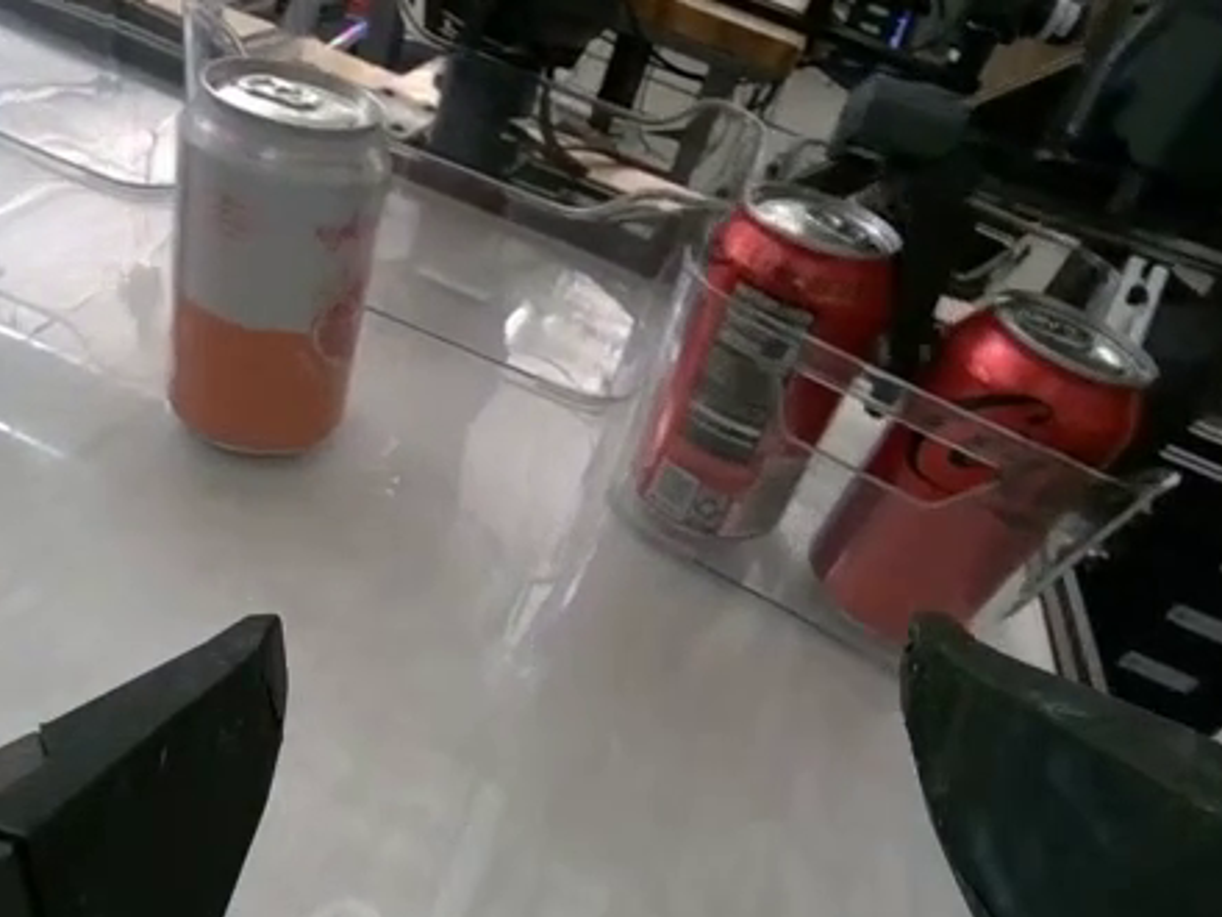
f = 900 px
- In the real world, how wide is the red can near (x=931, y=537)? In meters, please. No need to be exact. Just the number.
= 0.06
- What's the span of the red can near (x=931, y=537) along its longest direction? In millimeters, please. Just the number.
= 130
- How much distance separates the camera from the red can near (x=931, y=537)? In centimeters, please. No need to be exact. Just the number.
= 31
